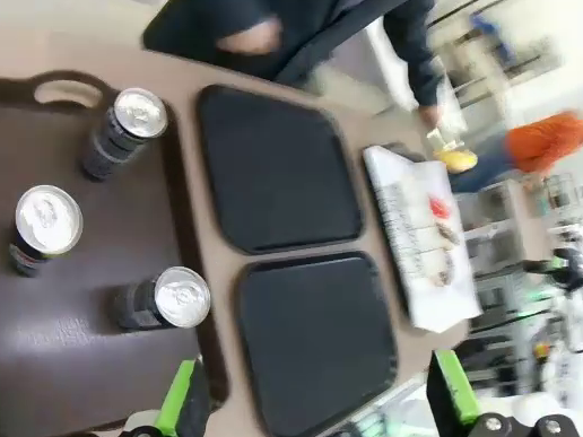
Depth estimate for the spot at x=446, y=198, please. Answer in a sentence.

The camera's distance to the spot at x=446, y=198 comes out to 0.979 meters.

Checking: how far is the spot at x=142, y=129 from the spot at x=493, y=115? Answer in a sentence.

A string stretched from the spot at x=142, y=129 to the spot at x=493, y=115 would measure 2.707 meters.

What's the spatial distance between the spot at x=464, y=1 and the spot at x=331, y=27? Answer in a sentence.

The actual distance between the spot at x=464, y=1 and the spot at x=331, y=27 is close to 2.779 meters.

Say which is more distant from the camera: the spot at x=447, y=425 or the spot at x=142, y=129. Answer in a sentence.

Of the spot at x=447, y=425 and the spot at x=142, y=129, the one with the larger depth is the spot at x=142, y=129.

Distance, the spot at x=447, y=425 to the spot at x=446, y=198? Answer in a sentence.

The vector from the spot at x=447, y=425 to the spot at x=446, y=198 has a length of 0.946 meters.

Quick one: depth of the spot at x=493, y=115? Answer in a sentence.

As far as I can tell, the spot at x=493, y=115 is 2.511 meters from the camera.

